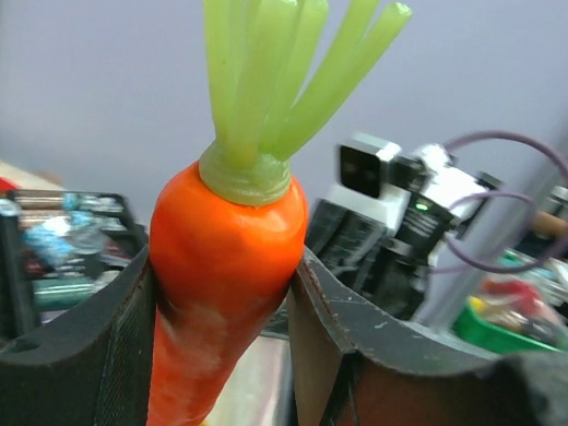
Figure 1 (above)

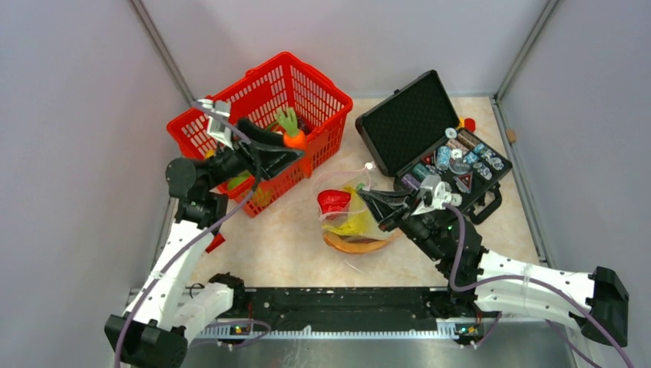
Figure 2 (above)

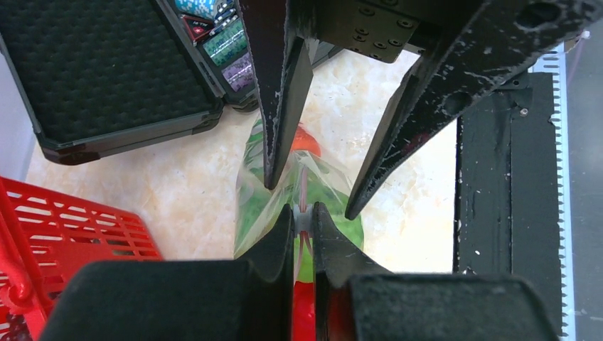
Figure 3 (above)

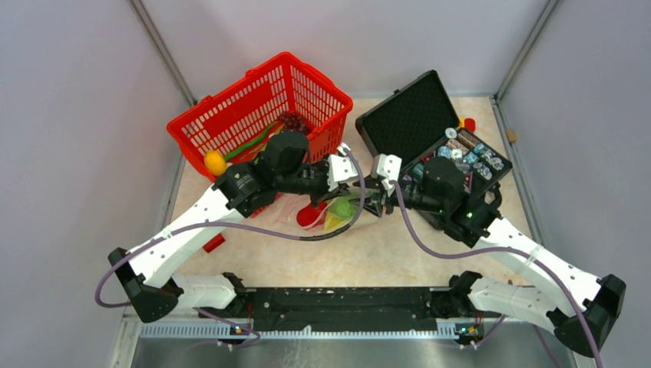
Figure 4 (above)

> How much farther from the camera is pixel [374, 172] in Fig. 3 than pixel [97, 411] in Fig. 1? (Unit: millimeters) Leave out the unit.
51
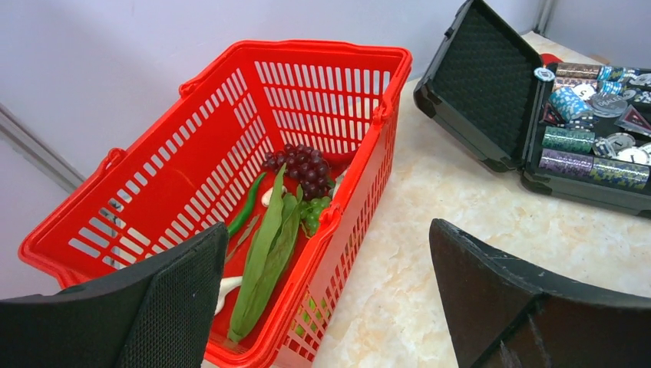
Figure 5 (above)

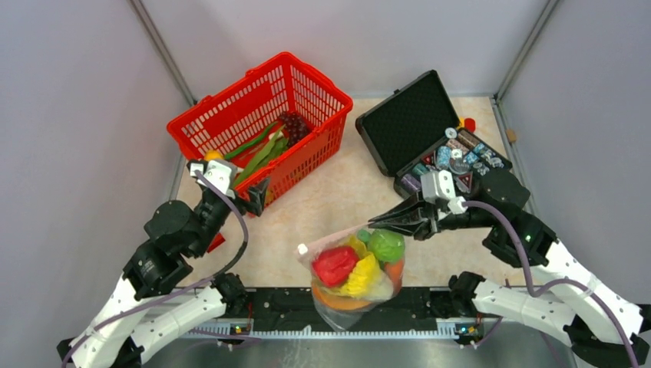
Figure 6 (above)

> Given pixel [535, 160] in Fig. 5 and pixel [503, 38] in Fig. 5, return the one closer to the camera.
pixel [535, 160] in Fig. 5
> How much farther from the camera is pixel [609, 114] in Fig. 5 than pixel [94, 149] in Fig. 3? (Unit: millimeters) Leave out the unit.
215
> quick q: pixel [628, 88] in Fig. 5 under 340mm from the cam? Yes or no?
no
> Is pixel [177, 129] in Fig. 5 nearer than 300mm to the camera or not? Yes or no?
no
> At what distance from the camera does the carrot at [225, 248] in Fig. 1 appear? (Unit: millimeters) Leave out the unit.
110
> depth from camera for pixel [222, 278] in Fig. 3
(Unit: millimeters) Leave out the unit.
33
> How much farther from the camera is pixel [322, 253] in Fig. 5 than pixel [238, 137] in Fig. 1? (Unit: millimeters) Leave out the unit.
194
